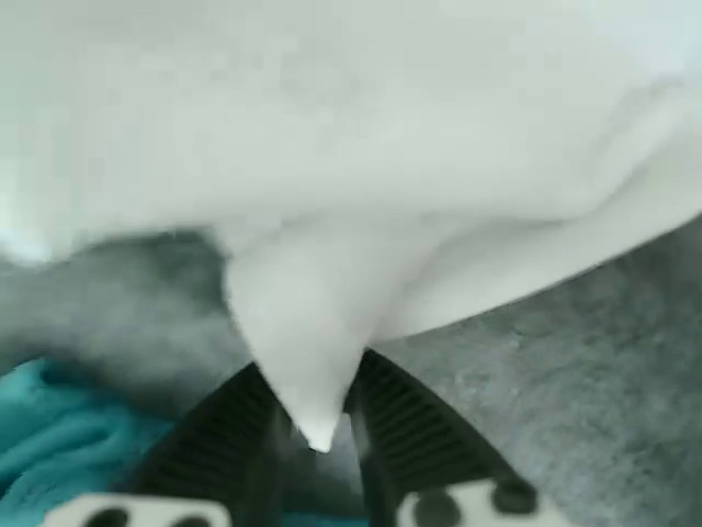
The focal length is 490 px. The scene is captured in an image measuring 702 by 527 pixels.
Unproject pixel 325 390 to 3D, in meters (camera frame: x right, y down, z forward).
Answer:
(-0.006, 0.031, 0.121)

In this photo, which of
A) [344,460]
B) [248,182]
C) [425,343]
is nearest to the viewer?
[248,182]

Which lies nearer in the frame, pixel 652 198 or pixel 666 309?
pixel 652 198

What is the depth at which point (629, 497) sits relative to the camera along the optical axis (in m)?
0.168

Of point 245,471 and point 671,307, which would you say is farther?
point 671,307

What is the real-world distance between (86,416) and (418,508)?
0.304 feet

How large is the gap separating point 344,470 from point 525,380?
6.2 centimetres

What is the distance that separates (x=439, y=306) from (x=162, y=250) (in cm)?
6.9

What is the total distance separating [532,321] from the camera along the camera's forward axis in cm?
13.5

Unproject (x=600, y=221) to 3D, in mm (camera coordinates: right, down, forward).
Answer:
(60, -10, 119)

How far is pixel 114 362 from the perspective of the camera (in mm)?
132

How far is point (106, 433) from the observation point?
0.412ft

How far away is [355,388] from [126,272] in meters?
0.062

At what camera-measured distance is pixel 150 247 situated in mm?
118

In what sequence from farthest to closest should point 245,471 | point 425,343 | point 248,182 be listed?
point 425,343
point 248,182
point 245,471

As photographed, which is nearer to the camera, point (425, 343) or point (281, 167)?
point (281, 167)

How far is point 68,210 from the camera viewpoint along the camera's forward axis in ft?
0.351

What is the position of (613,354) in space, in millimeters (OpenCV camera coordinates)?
(75, 26, 142)

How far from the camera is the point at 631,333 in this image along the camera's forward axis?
0.139 metres

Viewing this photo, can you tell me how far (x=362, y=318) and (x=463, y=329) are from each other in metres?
0.029

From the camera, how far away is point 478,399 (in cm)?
14.6

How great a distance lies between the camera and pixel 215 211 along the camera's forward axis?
0.361 feet

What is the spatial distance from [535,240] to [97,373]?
119mm
